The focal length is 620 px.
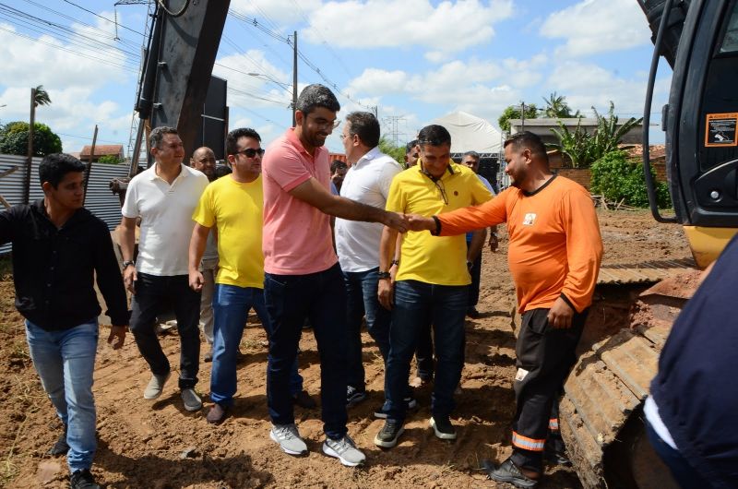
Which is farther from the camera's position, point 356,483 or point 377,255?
point 377,255

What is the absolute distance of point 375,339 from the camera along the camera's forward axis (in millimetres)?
4469

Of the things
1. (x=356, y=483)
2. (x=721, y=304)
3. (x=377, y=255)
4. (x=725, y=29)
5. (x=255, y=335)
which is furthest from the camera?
(x=255, y=335)

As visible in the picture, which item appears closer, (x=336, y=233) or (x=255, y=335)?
(x=336, y=233)

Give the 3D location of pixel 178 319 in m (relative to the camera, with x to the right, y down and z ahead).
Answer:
(-1.43, 0.56, 4.62)

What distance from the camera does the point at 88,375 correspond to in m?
3.46

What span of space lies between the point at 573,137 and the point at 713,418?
82.7ft

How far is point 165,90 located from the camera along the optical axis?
6.13 m

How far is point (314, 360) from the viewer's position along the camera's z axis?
5.73m

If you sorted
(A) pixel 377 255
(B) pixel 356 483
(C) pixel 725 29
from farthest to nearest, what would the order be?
(A) pixel 377 255, (B) pixel 356 483, (C) pixel 725 29

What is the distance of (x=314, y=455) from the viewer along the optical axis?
12.7 feet

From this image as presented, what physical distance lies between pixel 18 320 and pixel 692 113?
7.32m

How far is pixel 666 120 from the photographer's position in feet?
10.7

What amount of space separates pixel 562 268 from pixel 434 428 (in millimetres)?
1457

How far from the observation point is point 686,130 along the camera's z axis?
3154 mm

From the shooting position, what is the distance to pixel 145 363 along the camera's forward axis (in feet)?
18.6

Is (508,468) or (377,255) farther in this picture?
(377,255)

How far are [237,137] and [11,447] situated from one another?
257 centimetres

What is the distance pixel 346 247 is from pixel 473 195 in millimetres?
1011

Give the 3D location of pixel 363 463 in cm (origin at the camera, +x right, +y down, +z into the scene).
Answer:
(-3, 133, 374)

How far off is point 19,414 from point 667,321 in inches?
174

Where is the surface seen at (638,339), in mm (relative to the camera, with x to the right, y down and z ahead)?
(1391, 492, 3174)

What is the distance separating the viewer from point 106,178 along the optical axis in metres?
16.1
